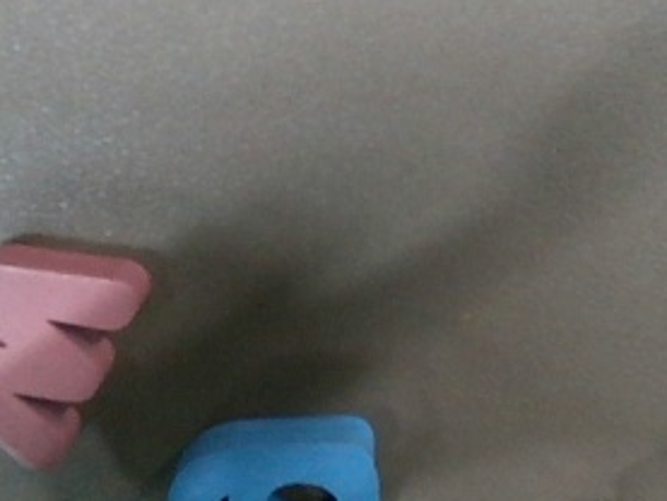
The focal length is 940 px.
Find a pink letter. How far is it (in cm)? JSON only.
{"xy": [32, 355], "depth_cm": 13.6}
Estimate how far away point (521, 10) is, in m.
0.13
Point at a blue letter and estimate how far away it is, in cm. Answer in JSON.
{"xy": [246, 475], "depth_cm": 14.1}
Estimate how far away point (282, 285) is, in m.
0.14
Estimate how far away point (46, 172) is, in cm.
13.6
